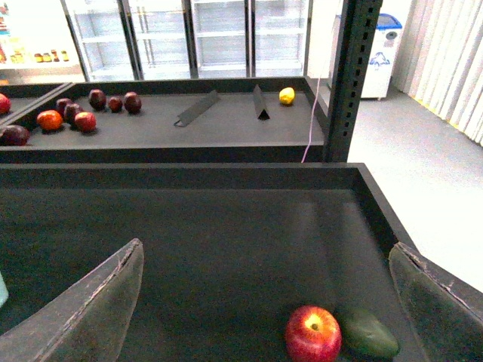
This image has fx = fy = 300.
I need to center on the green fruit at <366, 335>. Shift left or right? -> Right, no doubt.
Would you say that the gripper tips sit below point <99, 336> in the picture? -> No.
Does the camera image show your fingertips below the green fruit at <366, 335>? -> No.
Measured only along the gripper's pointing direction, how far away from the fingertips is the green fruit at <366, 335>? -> Roughly 190 mm ahead of the tips.
